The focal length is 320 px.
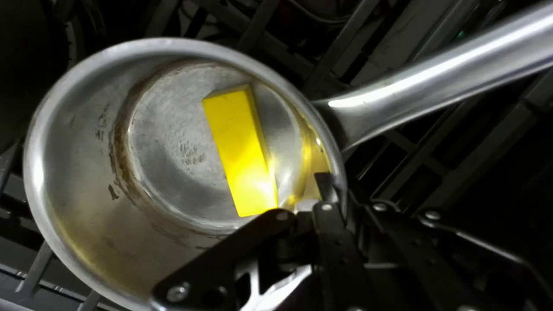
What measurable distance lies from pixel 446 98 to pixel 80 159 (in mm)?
198

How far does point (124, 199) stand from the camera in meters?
0.209

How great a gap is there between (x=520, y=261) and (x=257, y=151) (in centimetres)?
14.2

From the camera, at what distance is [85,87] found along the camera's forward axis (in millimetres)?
149

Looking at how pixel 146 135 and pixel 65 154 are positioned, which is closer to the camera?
pixel 65 154

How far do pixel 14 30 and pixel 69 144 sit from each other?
0.059 metres

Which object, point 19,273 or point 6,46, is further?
point 19,273

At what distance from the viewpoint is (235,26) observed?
0.204 meters

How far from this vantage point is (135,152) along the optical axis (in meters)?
0.214

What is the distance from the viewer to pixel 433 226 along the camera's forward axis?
11.5 centimetres

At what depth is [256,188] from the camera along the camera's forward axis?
21.2cm

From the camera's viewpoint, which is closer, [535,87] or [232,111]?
[232,111]

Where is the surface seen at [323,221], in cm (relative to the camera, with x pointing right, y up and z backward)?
(1.6, -2.3, -11.5)

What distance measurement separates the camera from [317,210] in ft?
0.413

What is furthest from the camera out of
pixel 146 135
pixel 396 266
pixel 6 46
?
pixel 146 135

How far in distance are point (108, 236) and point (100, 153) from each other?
0.051 m

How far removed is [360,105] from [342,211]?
55 mm

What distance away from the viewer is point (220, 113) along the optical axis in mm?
194

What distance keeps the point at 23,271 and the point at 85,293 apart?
53 millimetres

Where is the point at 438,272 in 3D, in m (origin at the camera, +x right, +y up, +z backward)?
(0.042, -0.030, -0.083)

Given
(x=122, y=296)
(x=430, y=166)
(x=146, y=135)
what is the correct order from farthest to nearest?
(x=430, y=166), (x=146, y=135), (x=122, y=296)

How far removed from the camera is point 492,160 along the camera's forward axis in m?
0.247

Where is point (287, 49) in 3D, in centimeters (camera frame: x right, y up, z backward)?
(0.6, 7.3, -21.5)
